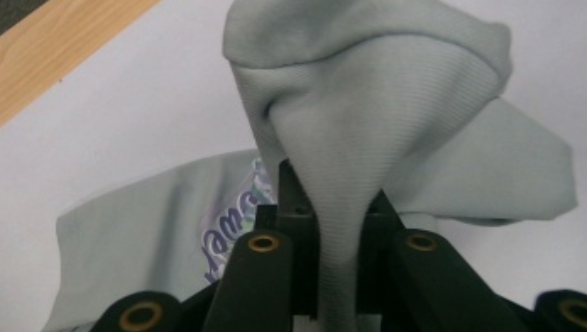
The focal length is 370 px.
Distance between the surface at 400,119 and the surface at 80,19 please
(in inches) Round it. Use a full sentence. The distance of the surface at 400,119 from the surface at 80,19 is about 14 in.
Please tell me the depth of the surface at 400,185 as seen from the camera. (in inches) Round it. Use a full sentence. The surface at 400,185 is at a depth of 4 in.
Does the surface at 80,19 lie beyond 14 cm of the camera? Yes.
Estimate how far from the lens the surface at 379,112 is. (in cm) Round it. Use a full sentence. Relative to the camera, the surface at 379,112 sits at a depth of 8 cm.
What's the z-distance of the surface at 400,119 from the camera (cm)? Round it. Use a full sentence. The surface at 400,119 has a depth from the camera of 8 cm.
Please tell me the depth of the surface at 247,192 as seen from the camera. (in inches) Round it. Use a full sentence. The range from the camera to the surface at 247,192 is 11 in.
